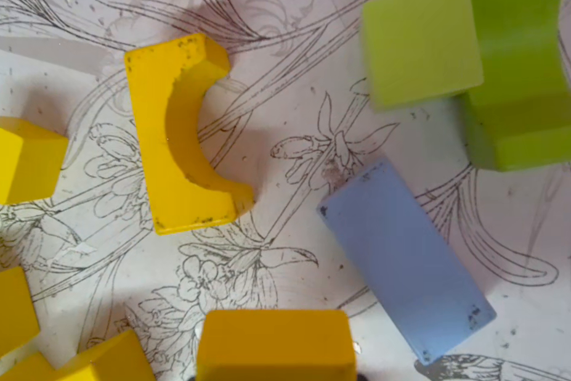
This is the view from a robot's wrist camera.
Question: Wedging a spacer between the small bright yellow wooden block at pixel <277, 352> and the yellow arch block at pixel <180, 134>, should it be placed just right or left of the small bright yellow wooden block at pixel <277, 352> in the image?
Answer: left

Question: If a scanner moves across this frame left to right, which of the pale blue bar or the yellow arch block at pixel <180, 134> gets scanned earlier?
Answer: the yellow arch block

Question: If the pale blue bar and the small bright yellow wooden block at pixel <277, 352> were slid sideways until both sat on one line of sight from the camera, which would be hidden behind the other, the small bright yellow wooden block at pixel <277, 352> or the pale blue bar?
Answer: the pale blue bar

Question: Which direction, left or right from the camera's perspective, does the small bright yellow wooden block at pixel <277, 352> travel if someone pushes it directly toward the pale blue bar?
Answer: right

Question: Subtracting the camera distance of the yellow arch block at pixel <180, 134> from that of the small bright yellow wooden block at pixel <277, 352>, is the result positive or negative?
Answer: negative

